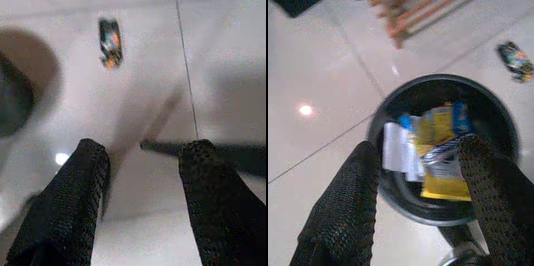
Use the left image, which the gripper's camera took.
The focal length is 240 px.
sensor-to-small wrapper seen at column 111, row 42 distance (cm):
60.2
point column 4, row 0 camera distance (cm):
59.7
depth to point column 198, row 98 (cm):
64.5
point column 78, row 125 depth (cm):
61.5
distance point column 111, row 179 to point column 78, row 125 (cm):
16.2
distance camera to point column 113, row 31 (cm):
60.2
